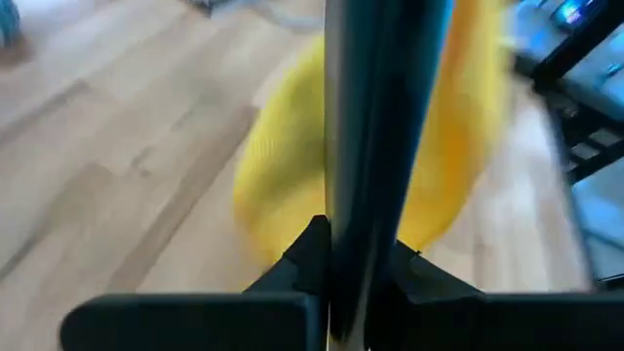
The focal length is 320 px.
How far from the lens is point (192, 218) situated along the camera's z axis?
0.241 meters

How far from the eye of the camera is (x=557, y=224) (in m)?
0.375

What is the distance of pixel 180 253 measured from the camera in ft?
0.735

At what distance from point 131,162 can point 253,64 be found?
7.24 inches

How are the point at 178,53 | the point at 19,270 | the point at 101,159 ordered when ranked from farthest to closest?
the point at 178,53 → the point at 101,159 → the point at 19,270

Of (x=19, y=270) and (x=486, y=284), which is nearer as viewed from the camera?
(x=19, y=270)

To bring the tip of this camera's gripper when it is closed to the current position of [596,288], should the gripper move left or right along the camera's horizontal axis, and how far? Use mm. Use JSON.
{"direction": "right", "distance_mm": 286}

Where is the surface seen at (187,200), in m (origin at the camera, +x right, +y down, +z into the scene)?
(-0.100, 0.017, 0.248)

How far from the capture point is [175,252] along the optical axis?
22.4 centimetres

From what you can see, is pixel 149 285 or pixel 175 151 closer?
pixel 149 285

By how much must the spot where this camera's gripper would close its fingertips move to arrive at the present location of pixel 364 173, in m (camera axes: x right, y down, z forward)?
(-0.001, -0.020, -0.053)

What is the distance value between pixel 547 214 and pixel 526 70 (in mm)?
334

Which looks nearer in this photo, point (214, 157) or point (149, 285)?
point (149, 285)

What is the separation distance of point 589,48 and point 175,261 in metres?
0.678

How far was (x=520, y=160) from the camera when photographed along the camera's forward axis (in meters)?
0.428

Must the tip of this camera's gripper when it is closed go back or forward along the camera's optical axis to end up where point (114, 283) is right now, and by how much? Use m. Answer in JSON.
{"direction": "forward", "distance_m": 0.091}

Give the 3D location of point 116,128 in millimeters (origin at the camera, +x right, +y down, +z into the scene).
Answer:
(-167, -43, 264)

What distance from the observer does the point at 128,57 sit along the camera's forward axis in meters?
0.314

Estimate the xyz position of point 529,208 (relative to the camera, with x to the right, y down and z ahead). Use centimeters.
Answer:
(25.9, 3.5, 37.6)

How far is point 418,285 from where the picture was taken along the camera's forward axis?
62mm

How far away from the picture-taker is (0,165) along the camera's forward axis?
219 mm

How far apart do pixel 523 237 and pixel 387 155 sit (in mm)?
367

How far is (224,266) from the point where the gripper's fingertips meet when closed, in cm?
14.8

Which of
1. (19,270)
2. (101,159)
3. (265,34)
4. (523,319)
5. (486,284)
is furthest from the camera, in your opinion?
(265,34)

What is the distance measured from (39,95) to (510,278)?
45.3cm

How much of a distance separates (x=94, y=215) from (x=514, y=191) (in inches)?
17.03

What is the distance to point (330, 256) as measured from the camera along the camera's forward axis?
0.264 ft
